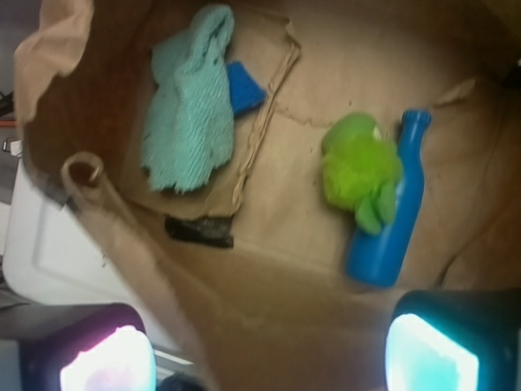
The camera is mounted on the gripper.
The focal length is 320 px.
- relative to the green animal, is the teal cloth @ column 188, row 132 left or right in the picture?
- left
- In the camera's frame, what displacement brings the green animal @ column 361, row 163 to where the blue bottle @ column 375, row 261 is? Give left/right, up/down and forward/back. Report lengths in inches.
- right: 0.5 inches, then down: 2.2 inches, then forward: 0.4 inches
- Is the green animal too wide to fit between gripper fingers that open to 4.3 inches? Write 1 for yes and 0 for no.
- 0
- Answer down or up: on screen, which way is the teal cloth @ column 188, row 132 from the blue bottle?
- up
